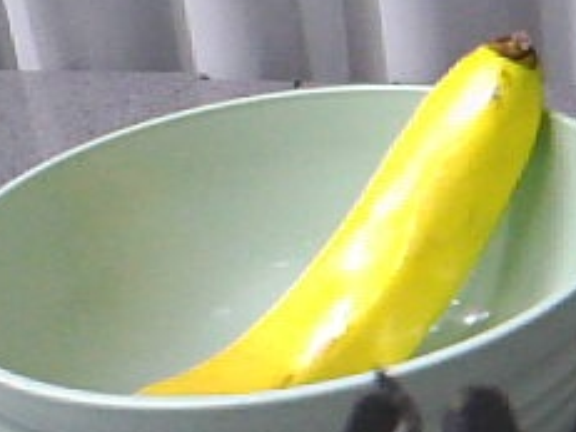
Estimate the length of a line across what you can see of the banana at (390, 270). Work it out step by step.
True size ≈ 4.2 cm
Edge pixels: (341, 222), (438, 316)
Size in pixels = √((438 - 341)² + (316 - 222)²) = 135 px
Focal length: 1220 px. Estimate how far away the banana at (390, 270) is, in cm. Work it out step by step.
Depth = focal length × true size / size in pixels = 1220 × 4.2 / 135 = 38.0 cm
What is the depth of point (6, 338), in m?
0.360
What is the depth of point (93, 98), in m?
0.767
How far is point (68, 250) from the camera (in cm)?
40.0
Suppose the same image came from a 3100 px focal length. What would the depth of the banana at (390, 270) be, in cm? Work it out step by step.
Depth = focal length × true size / size in pixels = 3100 × 4.2 / 135 = 96.4 cm
